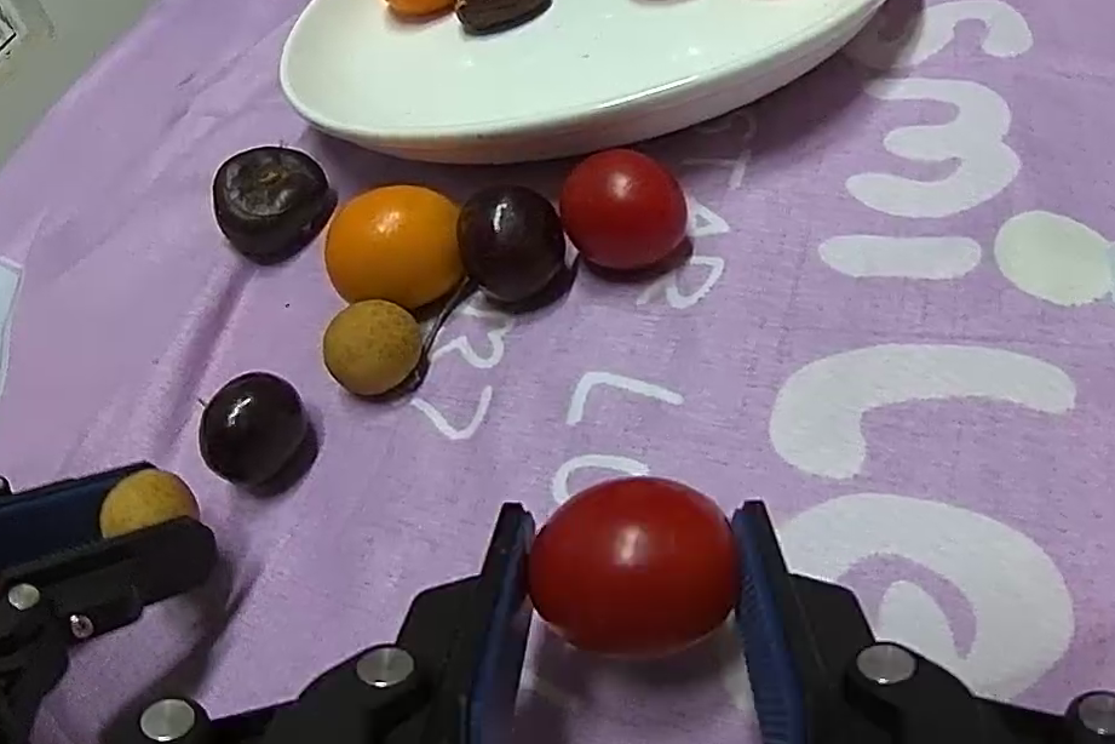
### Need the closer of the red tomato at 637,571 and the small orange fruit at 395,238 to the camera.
The red tomato.

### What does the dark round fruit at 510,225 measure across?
2.7 cm.

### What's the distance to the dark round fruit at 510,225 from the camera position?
18.3 cm.

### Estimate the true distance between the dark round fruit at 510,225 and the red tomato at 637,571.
10.7 cm.

